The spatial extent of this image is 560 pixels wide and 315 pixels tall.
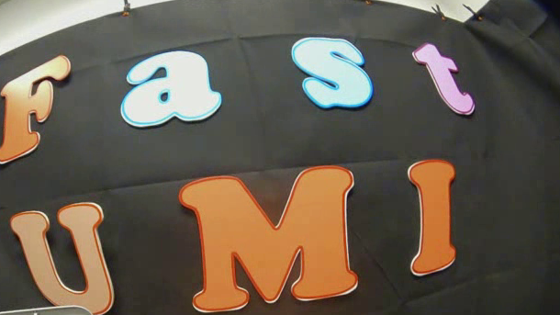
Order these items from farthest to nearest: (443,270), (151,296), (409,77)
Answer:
(409,77)
(443,270)
(151,296)

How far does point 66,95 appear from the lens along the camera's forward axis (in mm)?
686

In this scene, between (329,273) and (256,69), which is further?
(256,69)

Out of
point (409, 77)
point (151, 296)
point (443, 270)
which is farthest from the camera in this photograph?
point (409, 77)

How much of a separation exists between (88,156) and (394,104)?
0.795 metres

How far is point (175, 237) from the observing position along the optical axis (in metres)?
0.584

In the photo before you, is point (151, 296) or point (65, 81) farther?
point (65, 81)

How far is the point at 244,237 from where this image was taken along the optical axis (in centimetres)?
59.7

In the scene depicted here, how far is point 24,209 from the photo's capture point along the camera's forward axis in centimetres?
56.5

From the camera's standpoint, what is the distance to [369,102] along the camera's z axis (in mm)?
720

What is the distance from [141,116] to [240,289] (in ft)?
1.745

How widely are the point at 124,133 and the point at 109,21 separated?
0.514m

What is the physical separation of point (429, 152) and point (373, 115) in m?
0.184

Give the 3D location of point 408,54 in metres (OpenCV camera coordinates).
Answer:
(0.405, -0.366, 0.786)

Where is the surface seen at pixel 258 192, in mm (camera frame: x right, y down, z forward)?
(-46, 84, 626)

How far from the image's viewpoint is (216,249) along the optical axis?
0.585 meters

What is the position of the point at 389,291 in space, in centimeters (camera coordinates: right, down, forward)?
(29.6, 34.4, 63.0)

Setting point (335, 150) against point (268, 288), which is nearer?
point (268, 288)

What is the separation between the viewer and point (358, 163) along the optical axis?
0.671 metres

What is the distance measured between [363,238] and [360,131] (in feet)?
0.906

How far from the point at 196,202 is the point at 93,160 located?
30.4 centimetres

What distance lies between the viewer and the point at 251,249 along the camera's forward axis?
0.595 metres

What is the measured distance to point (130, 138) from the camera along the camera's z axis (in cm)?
65.3
